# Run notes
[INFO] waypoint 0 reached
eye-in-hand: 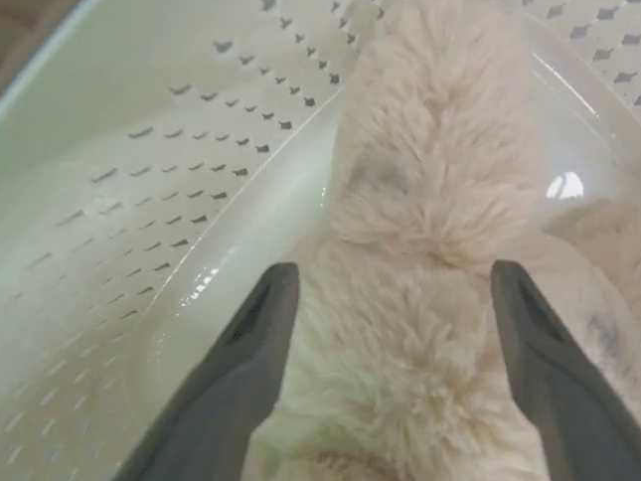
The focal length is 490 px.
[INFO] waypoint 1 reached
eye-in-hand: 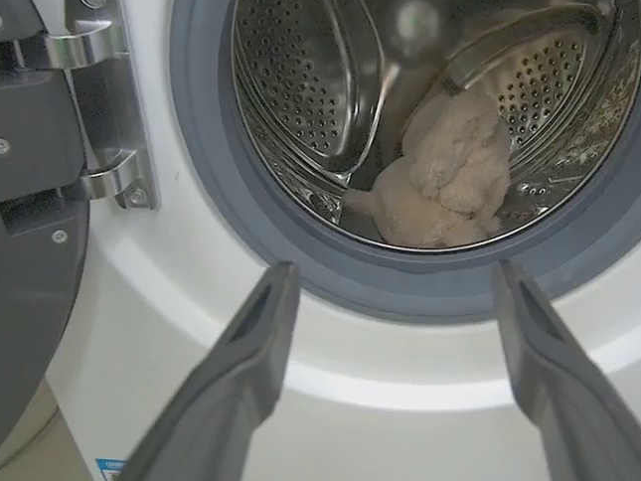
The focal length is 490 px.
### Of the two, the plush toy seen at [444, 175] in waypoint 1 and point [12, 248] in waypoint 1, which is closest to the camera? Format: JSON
{"answer": "point [12, 248] in waypoint 1"}

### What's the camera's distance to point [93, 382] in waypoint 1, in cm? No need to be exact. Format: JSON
{"answer_cm": 43}

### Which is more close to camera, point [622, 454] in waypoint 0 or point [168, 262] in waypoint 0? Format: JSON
{"answer": "point [622, 454] in waypoint 0"}

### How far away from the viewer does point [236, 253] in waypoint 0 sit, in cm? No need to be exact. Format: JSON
{"answer_cm": 21}

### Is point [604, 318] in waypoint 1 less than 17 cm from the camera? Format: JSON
{"answer": false}

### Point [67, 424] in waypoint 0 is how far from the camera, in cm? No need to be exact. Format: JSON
{"answer_cm": 19}

